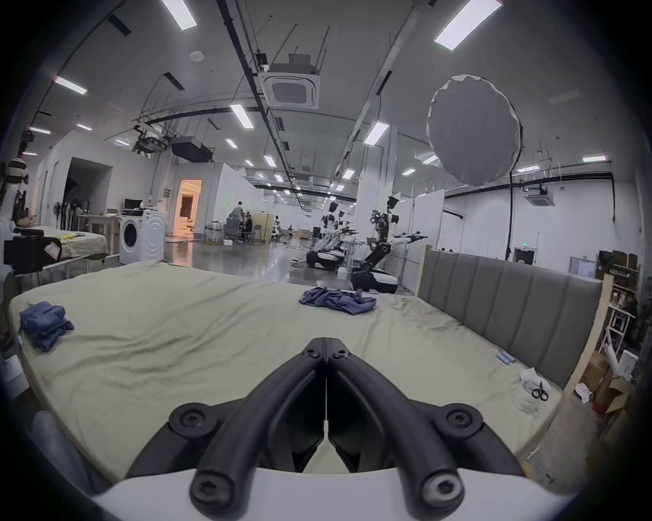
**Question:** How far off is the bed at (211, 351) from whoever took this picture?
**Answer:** 38.1 centimeters.

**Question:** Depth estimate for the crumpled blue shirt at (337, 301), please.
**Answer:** 85.1 centimeters.

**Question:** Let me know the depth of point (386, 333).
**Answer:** 65.7 centimeters.

